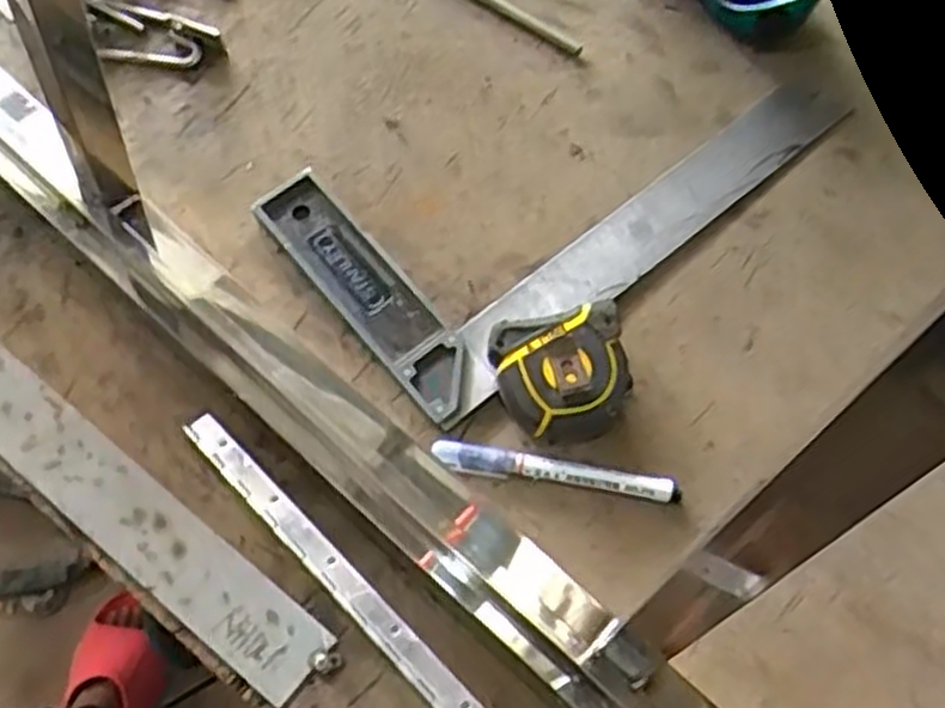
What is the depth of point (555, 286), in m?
0.583
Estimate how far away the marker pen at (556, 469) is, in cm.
50.9
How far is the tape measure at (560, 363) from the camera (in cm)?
51.6
